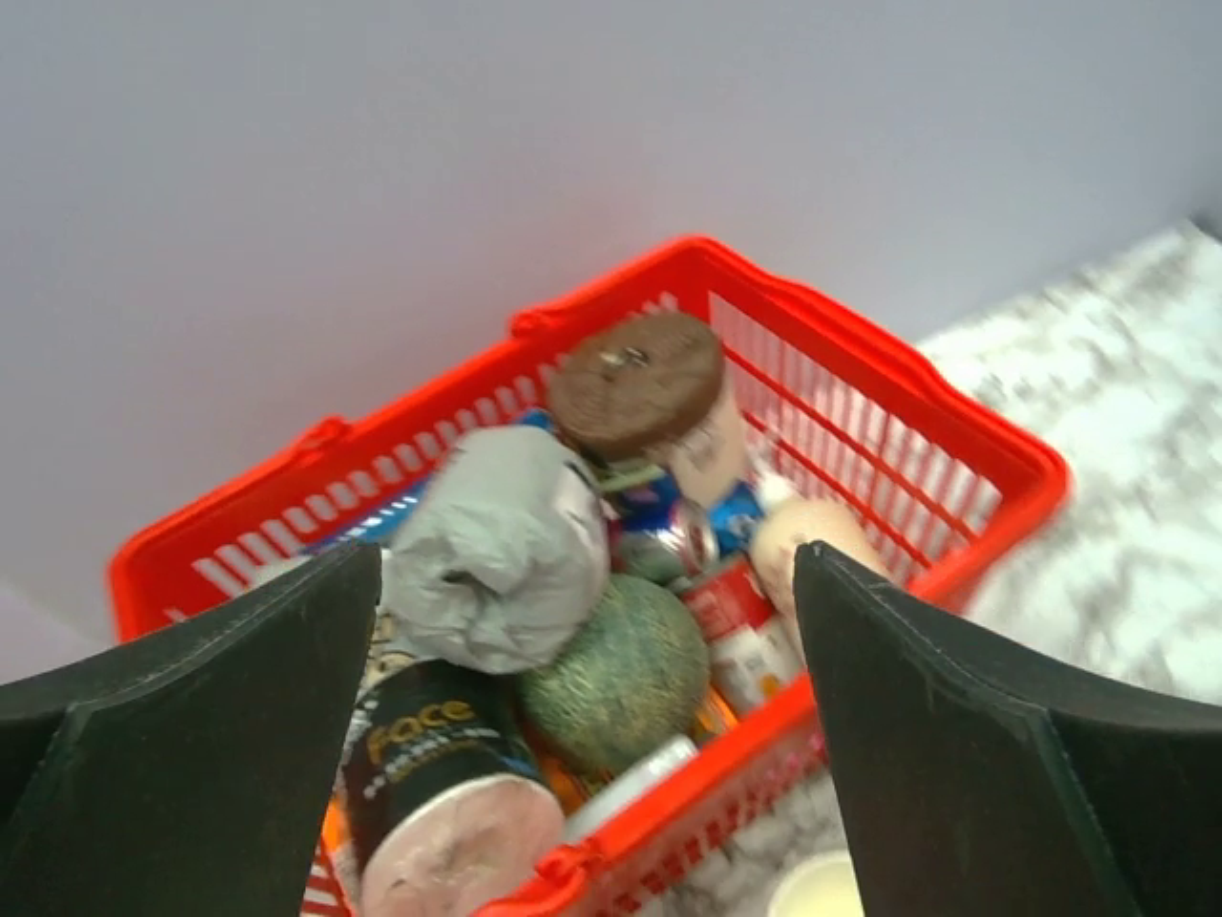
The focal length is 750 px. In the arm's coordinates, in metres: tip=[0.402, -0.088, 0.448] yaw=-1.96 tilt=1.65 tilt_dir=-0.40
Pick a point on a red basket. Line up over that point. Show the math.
Red basket: pixel (948, 486)
Going straight down, the gripper lands: below the picture
Offset right in the picture ≈ 0.152 m
Offset up in the picture ≈ 0.193 m
Picture right, in the arm's axes = (cos(yaw), sin(yaw)) = (cos(-1.96), sin(-1.96)) = (-0.379, -0.925)
Picture up, in the arm's axes = (-sin(yaw), cos(yaw)) = (0.925, -0.379)
Move = offset right · picture right + offset up · picture up = 0.152 · (-0.379, -0.925) + 0.193 · (0.925, -0.379) = (0.121, -0.214) m
New position = tip + move = (0.402, -0.088) + (0.121, -0.214) = (0.523, -0.302) m
Length of the move = √(0.121² + (-0.214)²) = 0.246 m
Already lined up (within 0.02 m)? 0.246 ≥ 0.02, so no
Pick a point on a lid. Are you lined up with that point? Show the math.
Lid: pixel (638, 383)
Going straight down, the gripper lands: below the picture
Offset right in the picture ≈ -0.015 m
Offset up in the picture ≈ 0.282 m
Picture right, in the arm's axes = (cos(yaw), sin(yaw)) = (cos(-1.96), sin(-1.96)) = (-0.379, -0.925)
Picture up, in the arm's axes = (-sin(yaw), cos(yaw)) = (0.925, -0.379)
Move = offset right · picture right + offset up · picture up = -0.015 · (-0.379, -0.925) + 0.282 · (0.925, -0.379) = (0.267, -0.093) m
New position = tip + move = (0.402, -0.088) + (0.267, -0.093) = (0.669, -0.181) m
Length of the move = √(0.267² + (-0.093)²) = 0.283 m
Lined up (within 0.02 m)? 0.283 ≥ 0.02, so no
